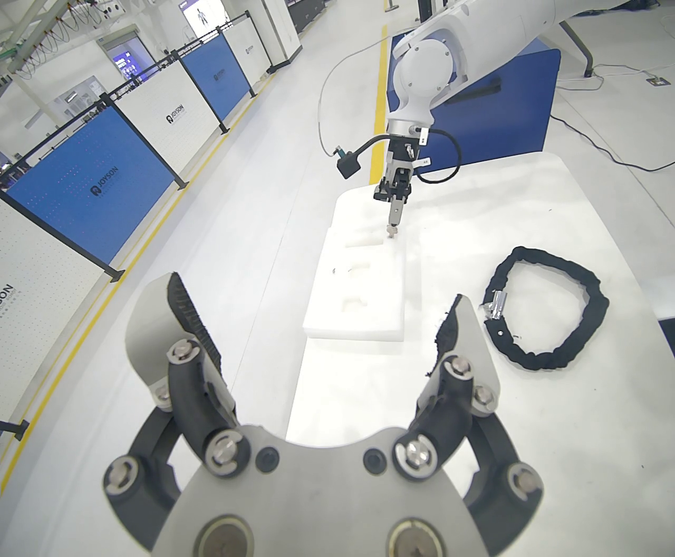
Does the camera see the spot at x=318, y=335 from a shorter distance than the spot at x=114, y=315? Answer yes or no.
yes
How far away does the spot at x=62, y=78 sit from the point where this was shot? Reply in plain English.
The camera depth at the spot at x=62, y=78 is 330 centimetres.
What's the camera's distance to the spot at x=95, y=509? Reply in plain English.
Looking through the camera, the spot at x=95, y=509 is about 107 centimetres away.
depth from camera for the spot at x=103, y=329
Reply in plain English.
The distance from the camera to the spot at x=103, y=329 is 194 centimetres.
From the spot at x=498, y=338, how far is the spot at x=114, y=315? Reply in plain English.
The vector from the spot at x=498, y=338 to the spot at x=114, y=315 has a length of 259 centimetres.
I want to know how far the spot at x=61, y=225 is from the camera. Reply in plain English.
Measured from the camera, the spot at x=61, y=225 is 209 centimetres away.
Is the spot at x=498, y=338 in excess of 18 centimetres from the lens? Answer yes or no.
yes
